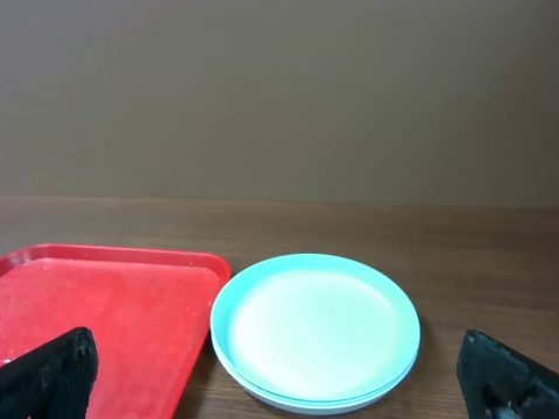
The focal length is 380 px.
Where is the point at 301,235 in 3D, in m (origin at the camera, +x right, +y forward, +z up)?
(0.030, 0.524, -0.036)

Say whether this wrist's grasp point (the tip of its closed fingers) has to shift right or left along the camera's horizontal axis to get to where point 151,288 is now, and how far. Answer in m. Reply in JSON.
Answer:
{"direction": "left", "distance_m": 0.141}

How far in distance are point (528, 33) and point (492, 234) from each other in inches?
10.44

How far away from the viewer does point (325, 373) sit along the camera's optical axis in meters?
0.304

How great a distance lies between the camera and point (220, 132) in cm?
59.4

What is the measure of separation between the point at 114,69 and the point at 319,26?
0.315 m

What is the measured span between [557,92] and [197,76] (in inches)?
19.79

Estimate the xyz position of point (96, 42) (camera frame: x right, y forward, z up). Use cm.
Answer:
(-27.5, 55.9, 25.0)

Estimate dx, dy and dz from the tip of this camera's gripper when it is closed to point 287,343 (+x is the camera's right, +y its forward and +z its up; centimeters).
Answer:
(0.7, 23.8, -8.4)

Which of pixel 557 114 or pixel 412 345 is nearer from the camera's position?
pixel 412 345

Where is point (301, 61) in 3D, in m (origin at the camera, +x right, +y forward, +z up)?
(0.030, 0.533, 0.210)

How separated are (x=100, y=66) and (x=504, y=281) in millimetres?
624

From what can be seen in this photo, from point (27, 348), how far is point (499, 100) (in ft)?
2.062

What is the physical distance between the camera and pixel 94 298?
405 mm

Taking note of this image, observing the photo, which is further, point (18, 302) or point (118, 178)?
point (118, 178)

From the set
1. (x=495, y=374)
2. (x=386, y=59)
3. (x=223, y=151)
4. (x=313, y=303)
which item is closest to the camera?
(x=495, y=374)

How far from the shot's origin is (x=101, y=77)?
0.581 meters

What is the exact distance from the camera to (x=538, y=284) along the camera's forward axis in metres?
0.413

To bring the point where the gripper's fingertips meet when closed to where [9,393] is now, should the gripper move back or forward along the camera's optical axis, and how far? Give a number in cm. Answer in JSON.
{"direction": "back", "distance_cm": 3.0}

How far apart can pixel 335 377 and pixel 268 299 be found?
0.109 metres

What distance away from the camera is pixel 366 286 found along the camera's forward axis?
1.281 feet

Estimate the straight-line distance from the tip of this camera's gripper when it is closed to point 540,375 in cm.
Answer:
5.5

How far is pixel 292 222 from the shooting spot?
0.561 m

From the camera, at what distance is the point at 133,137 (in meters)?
0.619

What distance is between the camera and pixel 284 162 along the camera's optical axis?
602 mm

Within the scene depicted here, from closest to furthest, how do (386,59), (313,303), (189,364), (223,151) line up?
(189,364) → (313,303) → (386,59) → (223,151)
